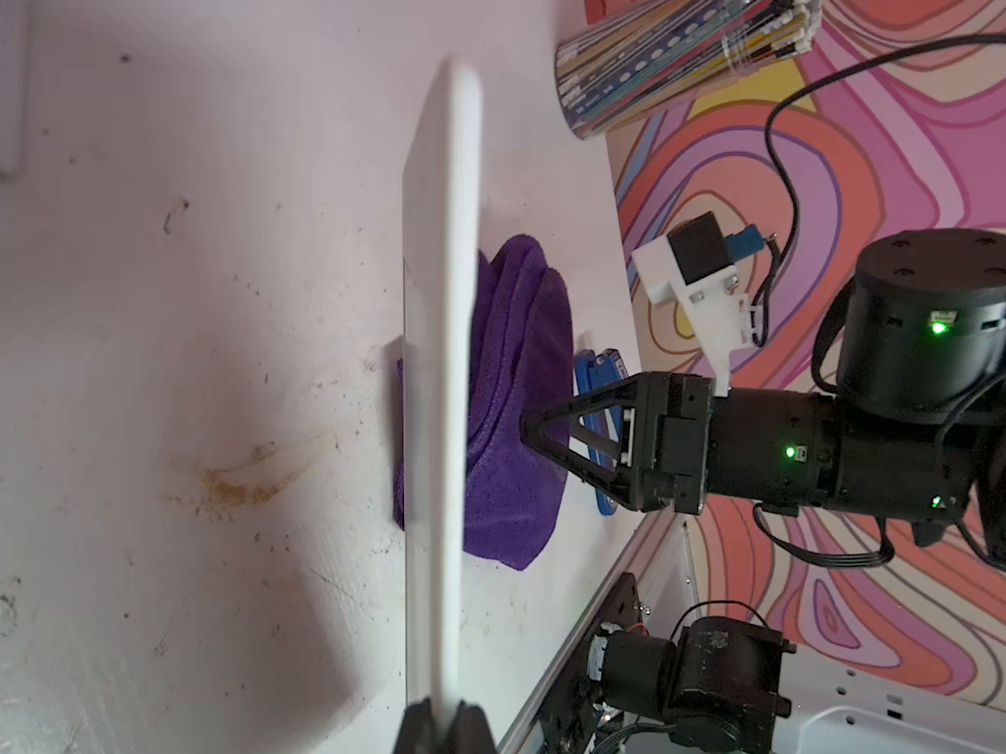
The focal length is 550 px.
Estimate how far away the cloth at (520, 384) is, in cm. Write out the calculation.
Real size ≈ 20.1 cm
Edges: (513, 567), (526, 235)
Apparent size = √((526 - 513)² + (567 - 235)²) = 332 px
Distance from the camera = focal length · real size / apparent size = 550 · 20.1 / 332 = 33.3 cm
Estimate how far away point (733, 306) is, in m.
0.274
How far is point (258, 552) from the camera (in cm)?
24.9
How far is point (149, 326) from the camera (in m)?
0.216
